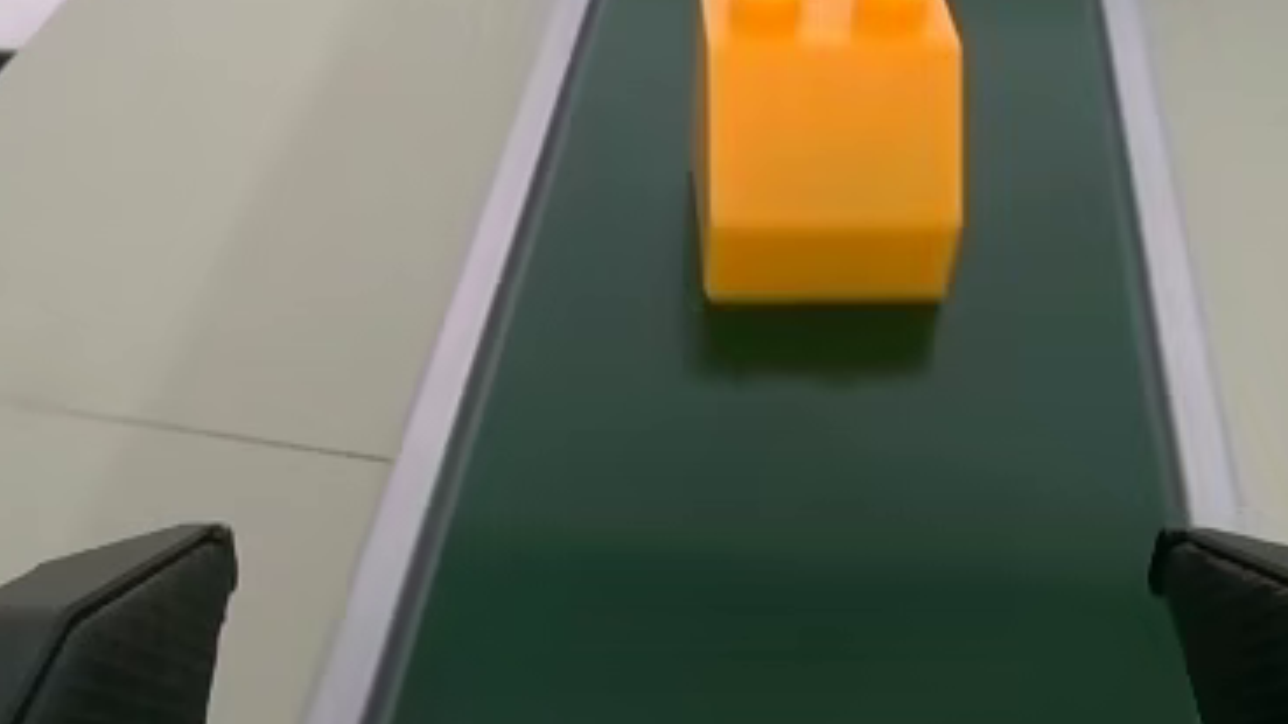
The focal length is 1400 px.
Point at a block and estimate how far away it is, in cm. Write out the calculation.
Location: (827, 134)
Edges: (701, 132), (964, 132)
Size in pixels = 964 − 701 = 263 px
True size ≈ 3.0 cm
Depth = focal length × true size ÷ size in pixels = 1400 × 3.0 ÷ 263 = 16.0 cm
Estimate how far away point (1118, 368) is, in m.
0.160
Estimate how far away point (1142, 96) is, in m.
0.200
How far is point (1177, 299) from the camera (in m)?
0.169
